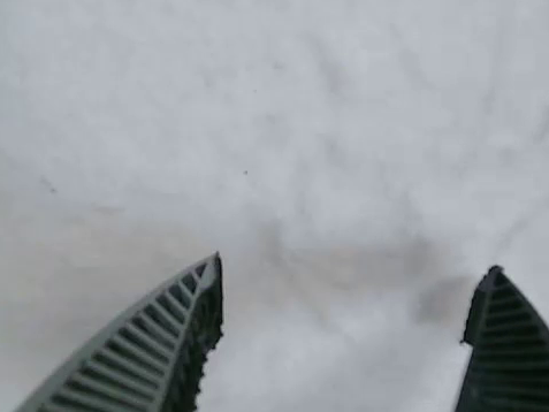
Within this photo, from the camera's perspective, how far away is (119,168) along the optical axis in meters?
0.120

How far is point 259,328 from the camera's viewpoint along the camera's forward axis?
5.35 inches

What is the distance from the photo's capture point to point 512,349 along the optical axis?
0.103m

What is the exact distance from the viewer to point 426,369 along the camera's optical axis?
0.141 m

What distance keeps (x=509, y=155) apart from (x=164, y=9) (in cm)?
8.2

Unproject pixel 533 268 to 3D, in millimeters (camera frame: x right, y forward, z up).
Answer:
(62, 130, -15)

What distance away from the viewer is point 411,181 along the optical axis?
0.400 feet

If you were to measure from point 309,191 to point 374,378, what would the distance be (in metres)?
0.055

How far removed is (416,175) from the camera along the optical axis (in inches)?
4.79

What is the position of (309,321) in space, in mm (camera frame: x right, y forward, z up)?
(9, 135, -29)

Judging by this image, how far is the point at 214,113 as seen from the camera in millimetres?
116

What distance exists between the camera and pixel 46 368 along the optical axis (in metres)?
0.139

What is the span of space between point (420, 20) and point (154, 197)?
7.0 cm

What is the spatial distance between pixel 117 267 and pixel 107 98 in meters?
0.042

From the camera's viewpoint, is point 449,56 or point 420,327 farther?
point 420,327

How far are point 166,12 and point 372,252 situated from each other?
7.3cm

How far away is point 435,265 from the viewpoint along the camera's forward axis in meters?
0.130

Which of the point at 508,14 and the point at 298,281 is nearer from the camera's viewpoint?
the point at 508,14

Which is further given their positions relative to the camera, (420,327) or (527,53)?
(420,327)

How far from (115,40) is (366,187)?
6.5 centimetres

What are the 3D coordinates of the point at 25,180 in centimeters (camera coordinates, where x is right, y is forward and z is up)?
(-5.8, 12.0, 0.6)
